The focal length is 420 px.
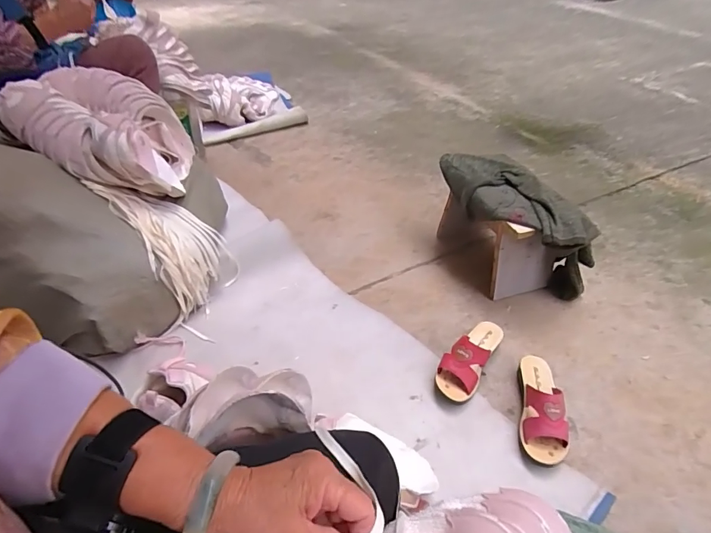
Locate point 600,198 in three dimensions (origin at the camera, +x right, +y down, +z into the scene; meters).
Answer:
(0.830, -0.230, 1.405)

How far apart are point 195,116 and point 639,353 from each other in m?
1.501

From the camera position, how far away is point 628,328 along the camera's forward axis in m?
0.979

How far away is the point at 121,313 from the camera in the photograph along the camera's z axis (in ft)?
2.821

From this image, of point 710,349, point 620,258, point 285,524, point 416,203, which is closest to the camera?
point 285,524

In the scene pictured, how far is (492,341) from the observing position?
914 mm

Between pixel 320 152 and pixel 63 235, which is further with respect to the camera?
pixel 320 152

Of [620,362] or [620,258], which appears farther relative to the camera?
[620,258]

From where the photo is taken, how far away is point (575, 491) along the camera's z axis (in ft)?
2.306

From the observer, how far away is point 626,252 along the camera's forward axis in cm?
119.2

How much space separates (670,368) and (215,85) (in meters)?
1.761

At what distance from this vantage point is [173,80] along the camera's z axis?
4.522ft

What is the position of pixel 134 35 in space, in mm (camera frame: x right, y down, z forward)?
(-633, -660, 1237)

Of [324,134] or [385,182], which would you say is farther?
[324,134]

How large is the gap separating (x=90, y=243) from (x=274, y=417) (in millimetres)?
654

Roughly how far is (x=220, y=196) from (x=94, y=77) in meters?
0.394

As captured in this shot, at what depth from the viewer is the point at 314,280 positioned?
3.631ft

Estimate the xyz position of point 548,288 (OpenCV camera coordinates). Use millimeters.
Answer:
(503, 57, 1075)

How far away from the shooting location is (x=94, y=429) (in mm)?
254

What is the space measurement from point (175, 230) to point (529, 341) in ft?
2.789

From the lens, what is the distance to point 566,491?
70.0cm

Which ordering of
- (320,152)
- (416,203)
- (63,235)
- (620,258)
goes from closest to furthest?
1. (63,235)
2. (620,258)
3. (416,203)
4. (320,152)

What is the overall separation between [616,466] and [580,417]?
0.101 metres
